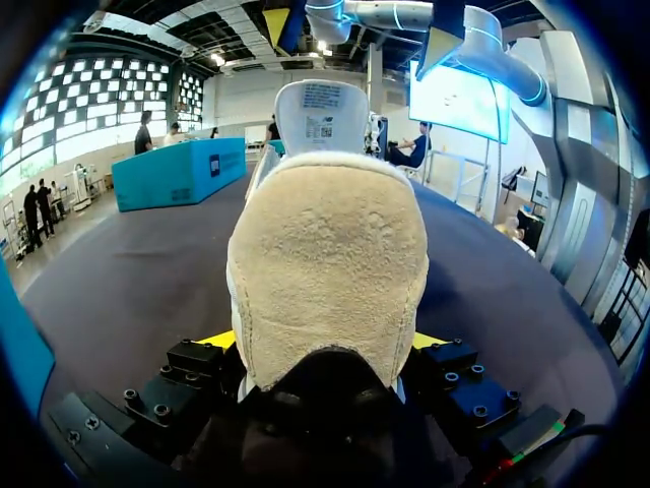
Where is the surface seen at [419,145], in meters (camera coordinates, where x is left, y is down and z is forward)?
(-1.452, -1.549, 2.732)

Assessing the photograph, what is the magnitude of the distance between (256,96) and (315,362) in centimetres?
683.4

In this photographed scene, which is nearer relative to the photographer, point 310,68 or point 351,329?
point 351,329

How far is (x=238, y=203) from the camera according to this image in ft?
1.30

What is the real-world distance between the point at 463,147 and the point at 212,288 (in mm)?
3830

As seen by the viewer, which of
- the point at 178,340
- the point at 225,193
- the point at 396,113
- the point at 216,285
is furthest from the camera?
the point at 396,113

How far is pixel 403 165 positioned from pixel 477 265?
11.213ft

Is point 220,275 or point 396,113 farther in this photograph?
point 396,113

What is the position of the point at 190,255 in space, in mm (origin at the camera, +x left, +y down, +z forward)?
(159, 8, 223)

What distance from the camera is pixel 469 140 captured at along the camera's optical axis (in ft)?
8.17

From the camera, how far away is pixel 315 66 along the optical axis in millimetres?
4548

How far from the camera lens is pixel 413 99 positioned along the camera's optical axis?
151.9 cm

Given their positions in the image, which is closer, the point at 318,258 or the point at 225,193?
the point at 318,258

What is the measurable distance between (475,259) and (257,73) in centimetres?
698.4

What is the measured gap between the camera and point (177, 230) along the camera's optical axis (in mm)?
285

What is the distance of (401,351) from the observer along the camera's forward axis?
6.0 centimetres

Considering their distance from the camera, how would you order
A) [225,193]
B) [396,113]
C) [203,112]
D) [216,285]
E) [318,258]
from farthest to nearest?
[203,112]
[396,113]
[225,193]
[216,285]
[318,258]

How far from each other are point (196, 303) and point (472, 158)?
3.70m

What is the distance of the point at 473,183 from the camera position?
8.852 feet

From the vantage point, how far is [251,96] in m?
4.84

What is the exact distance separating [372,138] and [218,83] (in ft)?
16.47

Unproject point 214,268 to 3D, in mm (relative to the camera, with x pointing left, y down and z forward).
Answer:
(114, 21, 204)

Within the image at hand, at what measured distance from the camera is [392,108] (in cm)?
460.8
